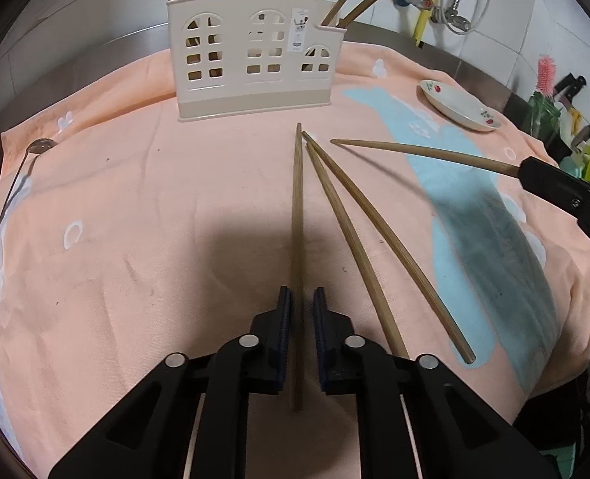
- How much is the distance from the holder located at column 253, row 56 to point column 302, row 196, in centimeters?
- Roughly 16.0 centimeters.
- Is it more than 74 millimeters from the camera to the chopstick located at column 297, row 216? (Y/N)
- Y
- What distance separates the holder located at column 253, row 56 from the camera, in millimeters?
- Estimated at 187 millimeters.
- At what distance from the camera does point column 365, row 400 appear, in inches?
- Around 2.1 inches.
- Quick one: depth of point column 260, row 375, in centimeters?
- About 6.8 centimeters.
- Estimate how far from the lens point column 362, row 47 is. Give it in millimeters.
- The depth is 312 millimeters.
